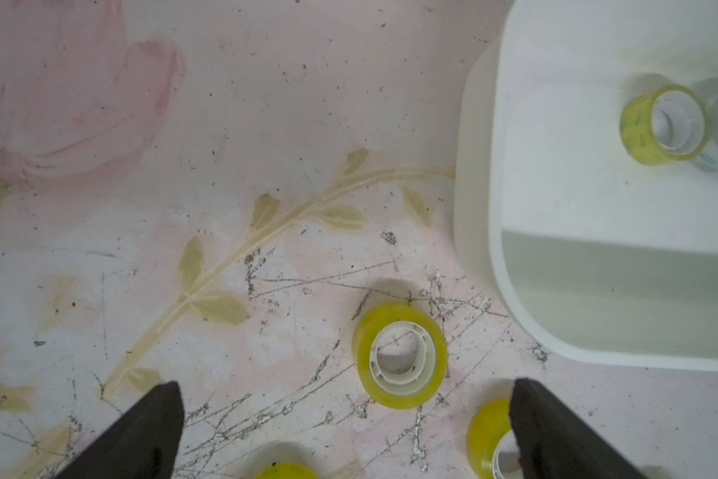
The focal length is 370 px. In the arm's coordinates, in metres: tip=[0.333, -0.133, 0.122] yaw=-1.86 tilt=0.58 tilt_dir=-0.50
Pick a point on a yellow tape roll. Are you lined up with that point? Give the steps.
Yellow tape roll: pixel (405, 389)
Where the gripper would land: (320, 316)
Gap right in the image ≈ 0.044 m
Gap up in the image ≈ -0.034 m
Image right, in the arm's axes = (cos(yaw), sin(yaw)) = (cos(-1.86), sin(-1.86)) = (-0.285, -0.958)
Image up, in the arm's axes = (-sin(yaw), cos(yaw)) = (0.958, -0.285)
Move = gap right · image right + gap up · image up = 0.044 · (-0.285, -0.958) + (-0.034) · (0.958, -0.285) = (-0.045, -0.032) m
New position = tip + move = (0.333, -0.133) + (-0.045, -0.032) = (0.288, -0.165) m
Distance to move = √((-0.045)² + (-0.032)²) = 0.055 m
Lined up (within 0.02 m)? 0.055 ≥ 0.02, so no
